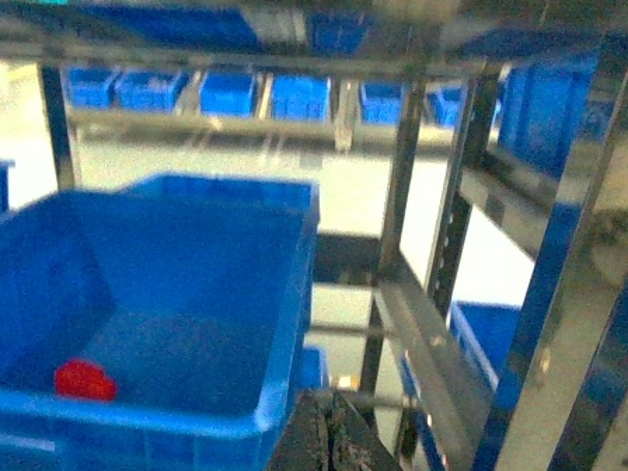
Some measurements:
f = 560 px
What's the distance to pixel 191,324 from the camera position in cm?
71.8

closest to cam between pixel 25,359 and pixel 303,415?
pixel 303,415

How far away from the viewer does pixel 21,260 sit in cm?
59.0

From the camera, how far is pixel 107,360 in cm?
62.3

